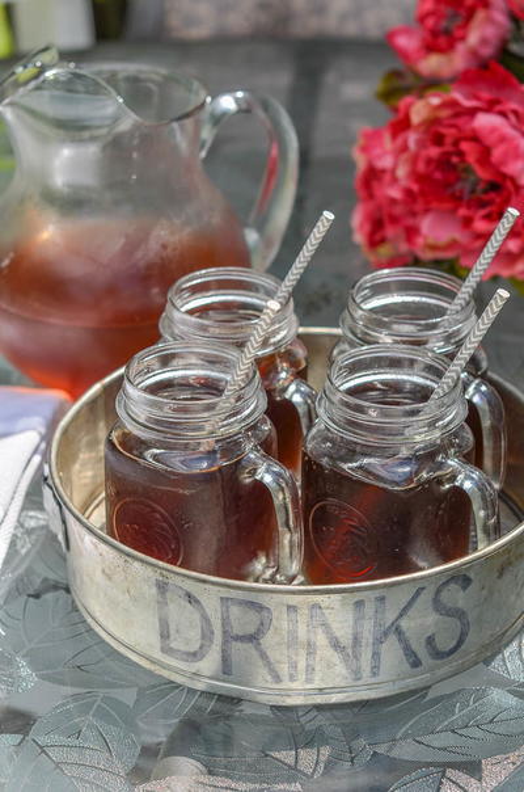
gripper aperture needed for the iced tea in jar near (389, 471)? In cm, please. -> 9.0 cm
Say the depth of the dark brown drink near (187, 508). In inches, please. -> 33.5 in
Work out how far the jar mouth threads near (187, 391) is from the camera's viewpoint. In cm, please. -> 90.3 cm
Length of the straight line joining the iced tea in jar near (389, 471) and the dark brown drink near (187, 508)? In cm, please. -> 9.7 cm
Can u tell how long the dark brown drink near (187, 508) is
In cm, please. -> 8.7 cm
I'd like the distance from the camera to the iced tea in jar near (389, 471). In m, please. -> 0.846 m
